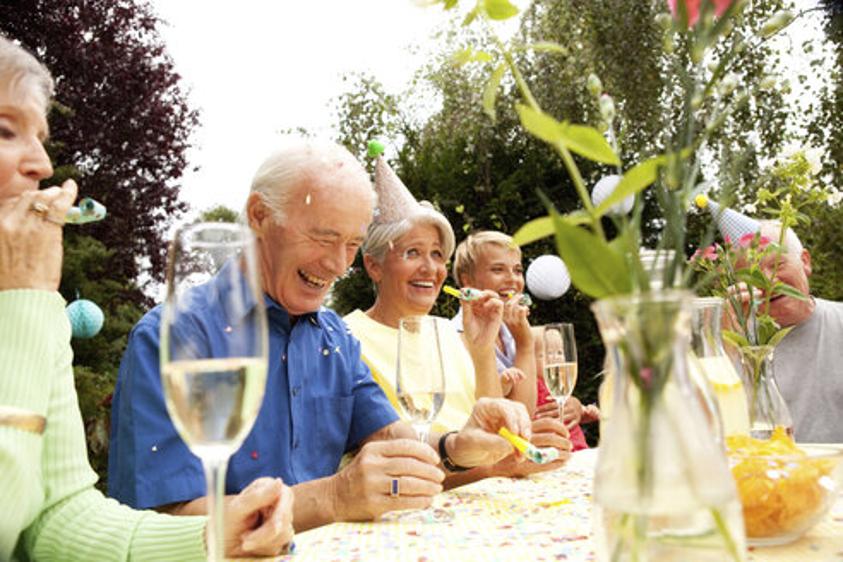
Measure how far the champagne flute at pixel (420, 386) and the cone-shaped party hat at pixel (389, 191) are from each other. roughly 84.3 cm
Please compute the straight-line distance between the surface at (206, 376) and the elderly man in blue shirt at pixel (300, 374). roughly 61.8 cm
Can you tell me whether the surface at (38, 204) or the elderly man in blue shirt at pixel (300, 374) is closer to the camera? the surface at (38, 204)
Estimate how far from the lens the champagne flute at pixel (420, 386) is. roughly 110.2 cm
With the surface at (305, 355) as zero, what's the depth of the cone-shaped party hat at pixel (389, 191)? roughly 49.2 cm
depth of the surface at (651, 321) roughly 72.7 cm
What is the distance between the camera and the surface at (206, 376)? roughly 75.9 cm
